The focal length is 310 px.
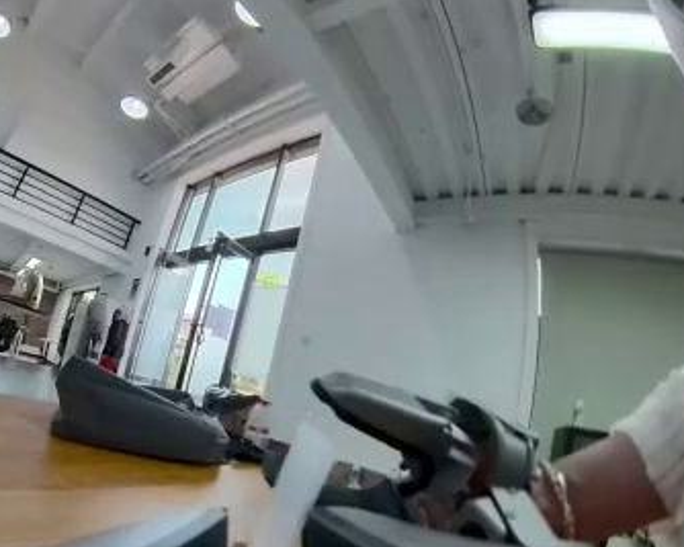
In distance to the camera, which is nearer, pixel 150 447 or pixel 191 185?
pixel 150 447

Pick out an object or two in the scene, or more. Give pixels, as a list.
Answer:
- white card (281,505)

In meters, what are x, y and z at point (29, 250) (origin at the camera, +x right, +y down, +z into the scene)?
(-6.124, -0.889, 4.440)

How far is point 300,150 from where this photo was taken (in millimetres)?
4918

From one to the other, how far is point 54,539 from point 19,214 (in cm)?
623.7

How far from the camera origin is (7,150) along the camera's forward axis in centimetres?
341.0

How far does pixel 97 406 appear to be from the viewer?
0.340 metres

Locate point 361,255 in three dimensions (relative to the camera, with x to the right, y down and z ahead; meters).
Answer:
(0.196, -0.186, 3.237)

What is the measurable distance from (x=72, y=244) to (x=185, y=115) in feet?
10.306

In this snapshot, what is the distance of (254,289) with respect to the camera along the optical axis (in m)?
4.005

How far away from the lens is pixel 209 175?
5.680 m

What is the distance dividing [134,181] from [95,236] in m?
1.540

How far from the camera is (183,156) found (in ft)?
17.830

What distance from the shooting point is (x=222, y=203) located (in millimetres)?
5250

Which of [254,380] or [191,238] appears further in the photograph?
[191,238]

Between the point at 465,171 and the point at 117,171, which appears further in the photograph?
the point at 117,171

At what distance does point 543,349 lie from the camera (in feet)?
7.882

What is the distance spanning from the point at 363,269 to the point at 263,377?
1646mm
